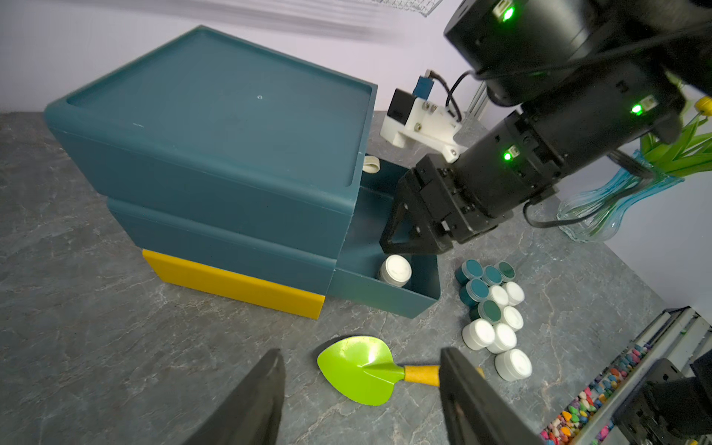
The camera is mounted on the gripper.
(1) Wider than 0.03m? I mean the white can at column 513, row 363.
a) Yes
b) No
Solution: a)
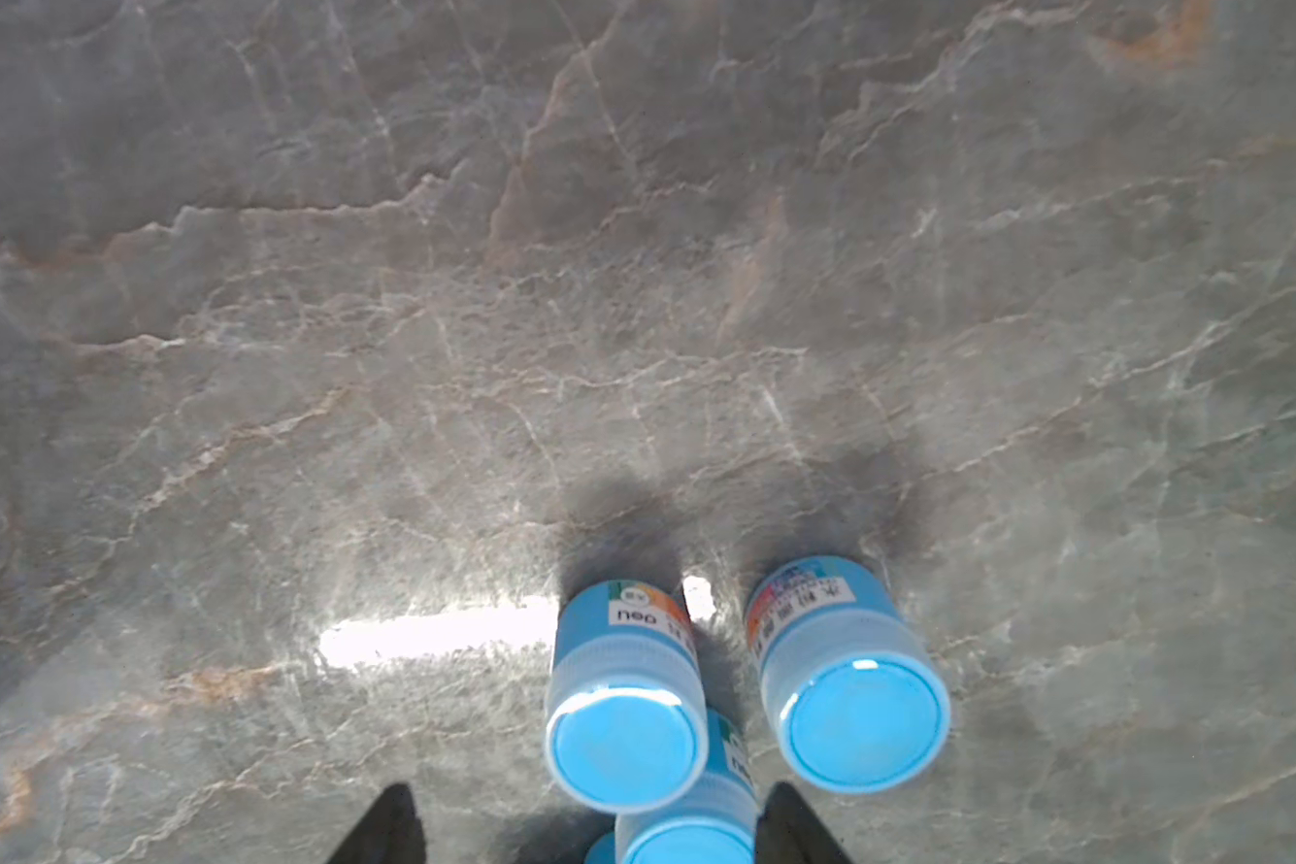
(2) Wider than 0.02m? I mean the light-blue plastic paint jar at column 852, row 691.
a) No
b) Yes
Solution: b)
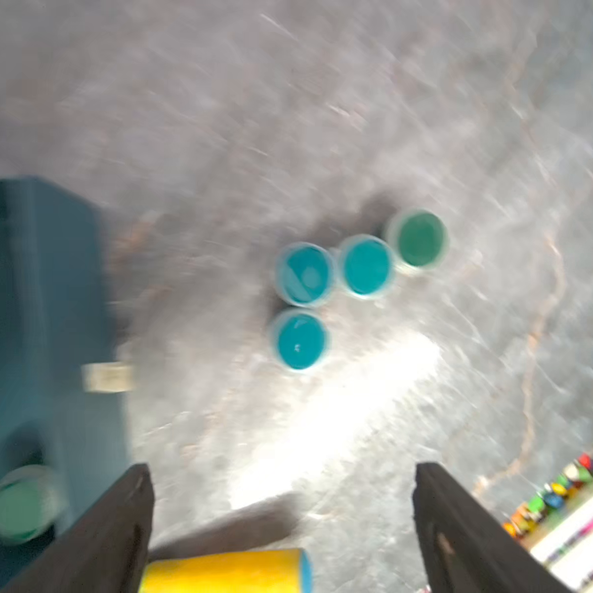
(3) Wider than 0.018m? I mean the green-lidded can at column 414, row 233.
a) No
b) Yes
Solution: b)
